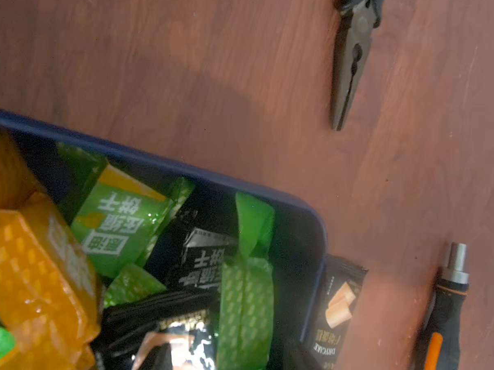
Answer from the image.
Operator: If this photo were flipped vertically, which side of the black-and-orange screwdriver seen at <439, 328> would the black packet seen at <188, 369> appear on, left or right?
Robot: left
Operator: Seen through the front of a slide of this image, which side holds the black-and-orange screwdriver seen at <439, 328>, right or left?
Robot: right
